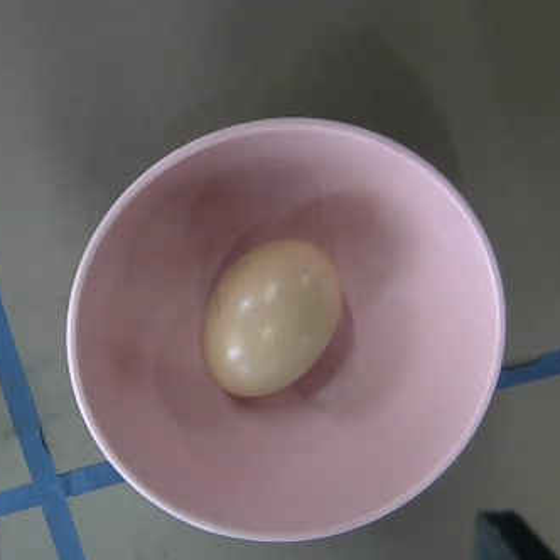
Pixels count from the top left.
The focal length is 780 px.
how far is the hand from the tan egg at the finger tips About 11 cm from the tan egg.
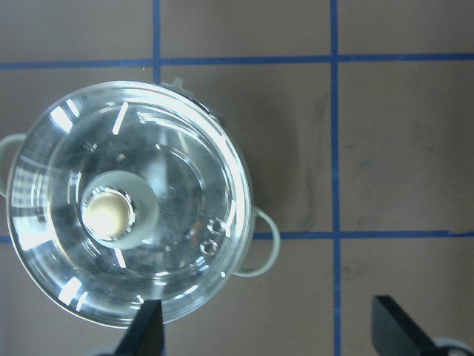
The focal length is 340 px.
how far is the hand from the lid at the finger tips About 18 cm from the lid.
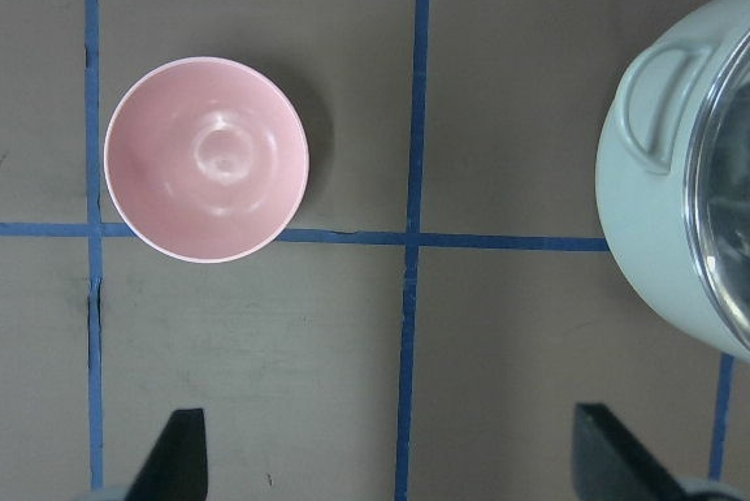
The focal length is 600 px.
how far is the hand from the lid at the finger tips About 25 cm from the lid.
